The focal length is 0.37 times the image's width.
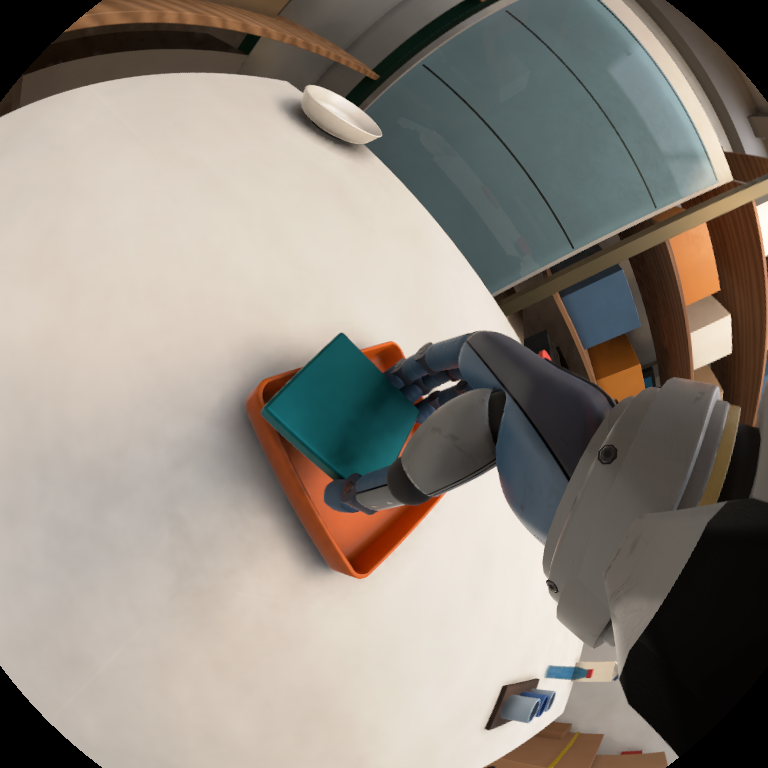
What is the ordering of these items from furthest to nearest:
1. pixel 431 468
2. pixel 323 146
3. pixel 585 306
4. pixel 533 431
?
pixel 585 306 > pixel 323 146 > pixel 431 468 > pixel 533 431

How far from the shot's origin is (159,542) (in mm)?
99

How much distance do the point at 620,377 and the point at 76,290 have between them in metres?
1.568

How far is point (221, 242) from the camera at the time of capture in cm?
17.8

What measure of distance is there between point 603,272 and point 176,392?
1.259m

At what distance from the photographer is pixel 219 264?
6.81 inches

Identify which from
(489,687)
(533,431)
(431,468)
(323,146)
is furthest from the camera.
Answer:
(323,146)

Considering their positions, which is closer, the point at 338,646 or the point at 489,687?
the point at 338,646

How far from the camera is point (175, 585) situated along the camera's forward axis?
9.5 cm

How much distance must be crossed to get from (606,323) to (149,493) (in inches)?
52.32

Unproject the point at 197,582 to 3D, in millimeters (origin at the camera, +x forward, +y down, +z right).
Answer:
(104, 106, -99)

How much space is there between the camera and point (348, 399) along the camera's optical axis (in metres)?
0.147

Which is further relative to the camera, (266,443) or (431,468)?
(266,443)

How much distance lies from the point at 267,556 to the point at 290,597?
0.103 ft

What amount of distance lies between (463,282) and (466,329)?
0.389ft

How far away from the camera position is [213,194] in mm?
181

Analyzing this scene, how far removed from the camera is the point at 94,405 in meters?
0.095

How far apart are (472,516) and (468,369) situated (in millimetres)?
242

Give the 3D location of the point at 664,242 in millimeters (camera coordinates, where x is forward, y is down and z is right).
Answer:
(545, -476, 944)

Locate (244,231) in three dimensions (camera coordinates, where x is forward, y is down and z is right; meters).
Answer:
(0.195, -0.126, -0.116)

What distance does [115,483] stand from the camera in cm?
9.3

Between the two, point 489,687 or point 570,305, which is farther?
point 570,305

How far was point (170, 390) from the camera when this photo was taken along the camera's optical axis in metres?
0.131
